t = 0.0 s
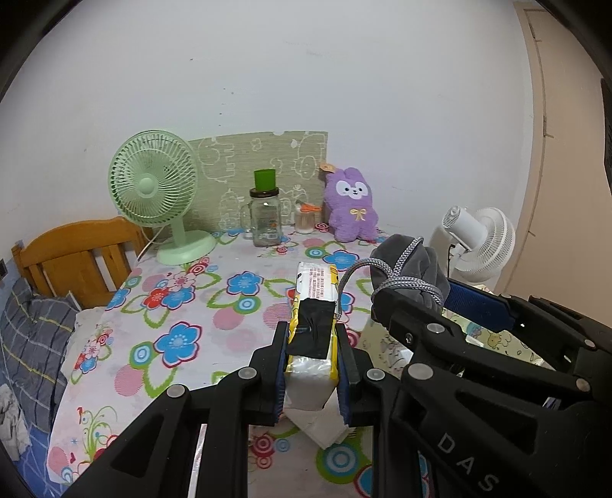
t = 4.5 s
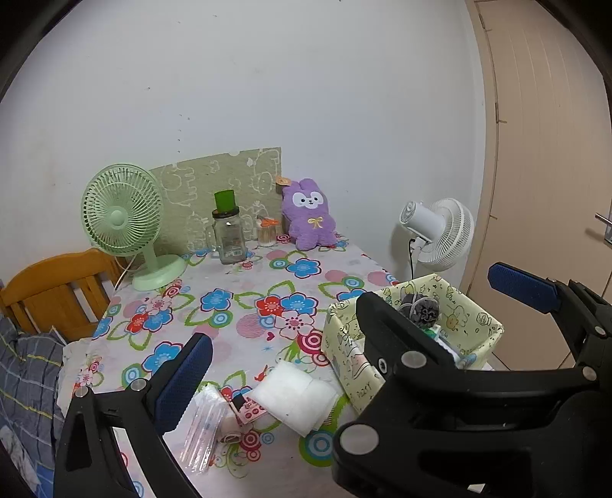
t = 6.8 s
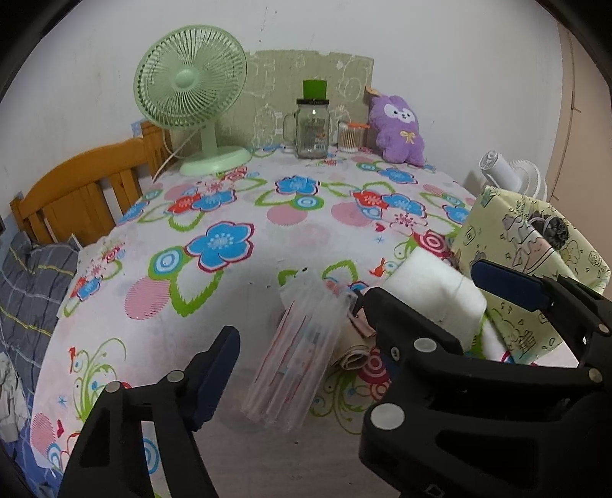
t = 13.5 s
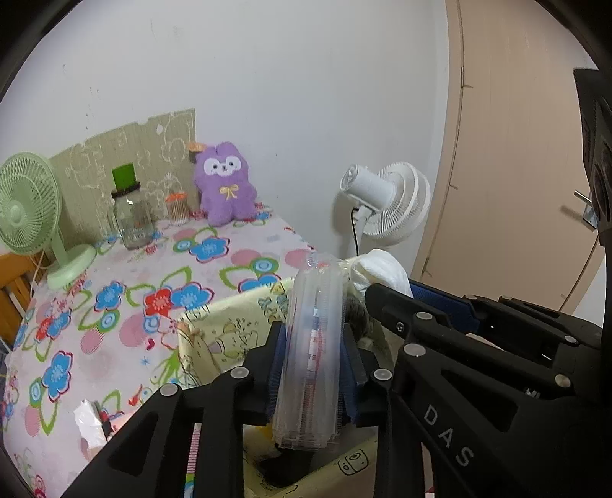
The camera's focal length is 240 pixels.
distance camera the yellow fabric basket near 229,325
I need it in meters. It's about 0.193 metres away.
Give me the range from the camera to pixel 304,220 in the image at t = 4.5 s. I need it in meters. Approximately 0.647 metres.
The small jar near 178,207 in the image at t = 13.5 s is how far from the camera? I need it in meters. Estimated at 0.498 metres.
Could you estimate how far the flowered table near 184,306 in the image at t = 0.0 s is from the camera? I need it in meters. Looks like 0.393 metres.
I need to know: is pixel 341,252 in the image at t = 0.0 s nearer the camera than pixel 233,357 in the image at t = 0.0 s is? No.
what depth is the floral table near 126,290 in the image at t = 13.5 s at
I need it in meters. About 0.323 metres from the camera.
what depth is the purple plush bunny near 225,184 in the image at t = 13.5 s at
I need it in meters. Around 0.493 metres.
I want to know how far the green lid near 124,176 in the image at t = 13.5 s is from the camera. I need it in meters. The depth is 0.352 metres.
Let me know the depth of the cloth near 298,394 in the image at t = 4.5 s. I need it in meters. 0.255 metres, roughly.
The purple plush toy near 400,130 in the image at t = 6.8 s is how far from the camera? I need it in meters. The depth is 0.481 metres.
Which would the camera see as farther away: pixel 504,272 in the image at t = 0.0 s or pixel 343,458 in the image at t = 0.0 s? The farther one is pixel 504,272 in the image at t = 0.0 s.
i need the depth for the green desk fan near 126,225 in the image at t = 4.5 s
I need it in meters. Roughly 0.389 metres from the viewpoint.
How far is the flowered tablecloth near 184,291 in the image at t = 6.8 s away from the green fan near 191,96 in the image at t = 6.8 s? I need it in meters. That's roughly 0.345 metres.
